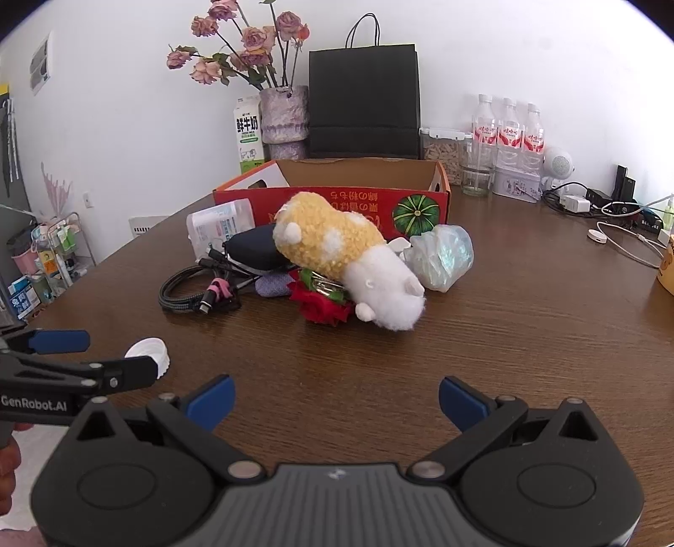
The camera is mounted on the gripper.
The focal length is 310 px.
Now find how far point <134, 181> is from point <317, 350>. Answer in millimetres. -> Estimated: 1298 millimeters.
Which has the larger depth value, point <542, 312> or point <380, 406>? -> point <542, 312>
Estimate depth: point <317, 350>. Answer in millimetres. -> Point <317, 350> sits about 246 millimeters away.
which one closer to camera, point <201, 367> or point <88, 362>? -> Point <88, 362> is the nearer one.
